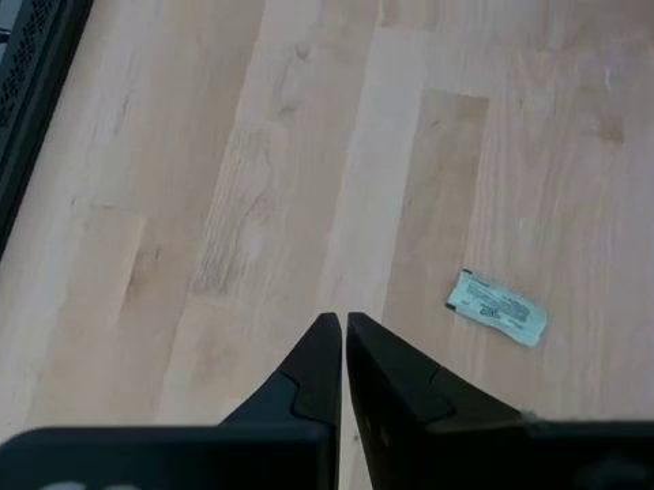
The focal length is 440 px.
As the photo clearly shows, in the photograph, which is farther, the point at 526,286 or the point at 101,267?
the point at 101,267

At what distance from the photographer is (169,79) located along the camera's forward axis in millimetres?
358

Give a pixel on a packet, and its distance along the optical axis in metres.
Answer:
[495, 306], 0.295 metres

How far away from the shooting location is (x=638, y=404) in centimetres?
28.0

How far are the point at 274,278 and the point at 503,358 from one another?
161 millimetres

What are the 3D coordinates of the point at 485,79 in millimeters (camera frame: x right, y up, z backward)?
(118, 124, -338)

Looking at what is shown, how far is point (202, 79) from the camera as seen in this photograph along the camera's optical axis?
35.5 centimetres

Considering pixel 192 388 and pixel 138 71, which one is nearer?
pixel 192 388

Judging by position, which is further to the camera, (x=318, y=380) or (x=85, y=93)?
(x=85, y=93)

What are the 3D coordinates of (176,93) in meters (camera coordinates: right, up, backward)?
(-0.124, 0.124, -0.354)

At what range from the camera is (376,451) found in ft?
0.272

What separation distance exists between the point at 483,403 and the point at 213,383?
266 millimetres

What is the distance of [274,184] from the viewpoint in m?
0.330

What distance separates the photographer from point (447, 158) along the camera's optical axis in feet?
1.068

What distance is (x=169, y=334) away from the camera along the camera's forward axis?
30.9 cm

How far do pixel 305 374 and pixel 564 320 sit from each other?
0.274 metres

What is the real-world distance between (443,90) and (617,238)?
0.158m

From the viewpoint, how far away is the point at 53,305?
0.319 m
